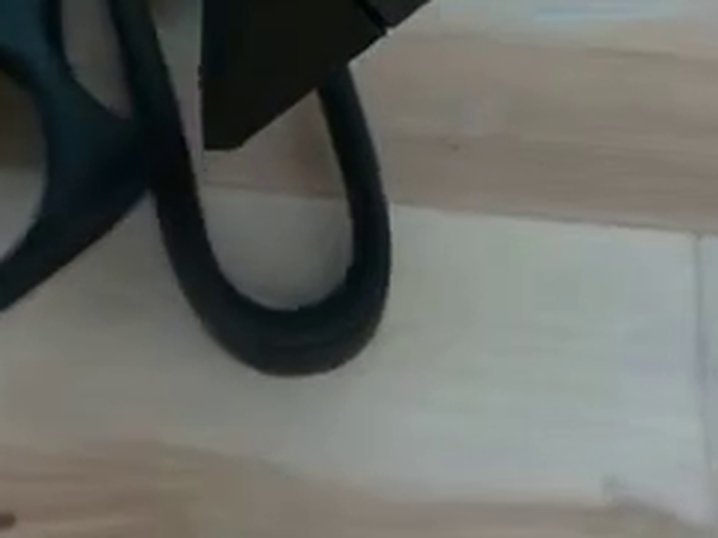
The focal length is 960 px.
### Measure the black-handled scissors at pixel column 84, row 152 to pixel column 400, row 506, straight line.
2.3 inches

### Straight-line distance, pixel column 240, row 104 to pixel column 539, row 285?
2.1 inches

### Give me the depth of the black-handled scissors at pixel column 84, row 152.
4.4 inches

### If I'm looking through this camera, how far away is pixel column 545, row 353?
5.0 inches

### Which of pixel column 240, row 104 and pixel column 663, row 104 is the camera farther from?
pixel column 663, row 104

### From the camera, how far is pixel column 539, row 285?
5.1 inches

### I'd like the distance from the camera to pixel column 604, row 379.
5.0 inches

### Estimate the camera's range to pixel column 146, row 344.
4.6 inches

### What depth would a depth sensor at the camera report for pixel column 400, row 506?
4.7 inches

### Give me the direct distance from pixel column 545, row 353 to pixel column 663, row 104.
1.5 inches

